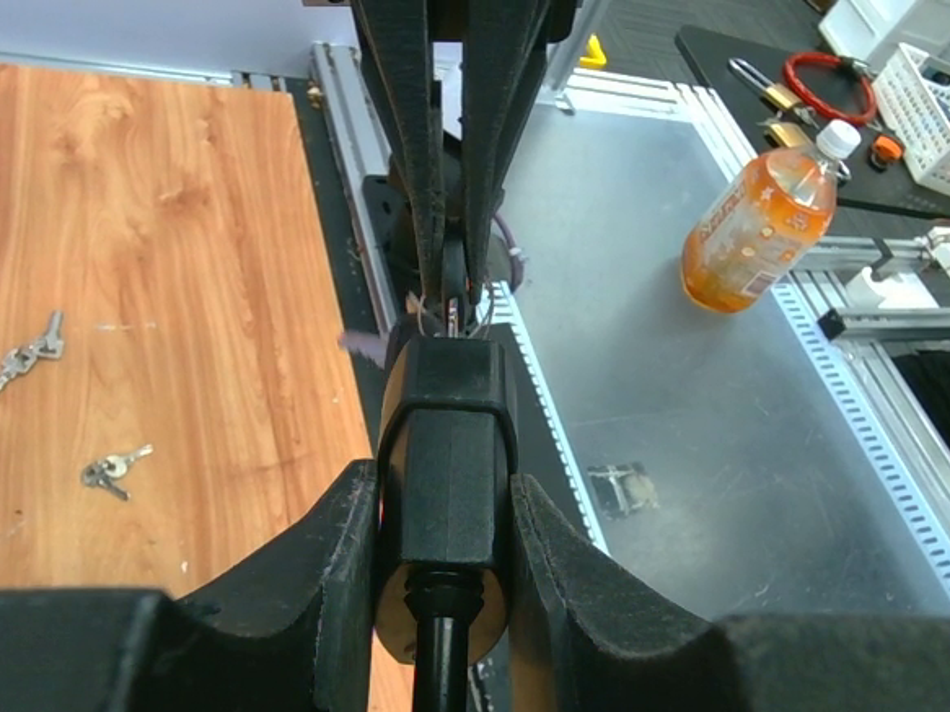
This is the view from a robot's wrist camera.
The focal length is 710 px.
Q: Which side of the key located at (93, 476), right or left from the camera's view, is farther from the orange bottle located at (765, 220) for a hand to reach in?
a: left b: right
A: a: left
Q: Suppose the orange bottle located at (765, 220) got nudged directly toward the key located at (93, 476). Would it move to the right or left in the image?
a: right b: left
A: b: left
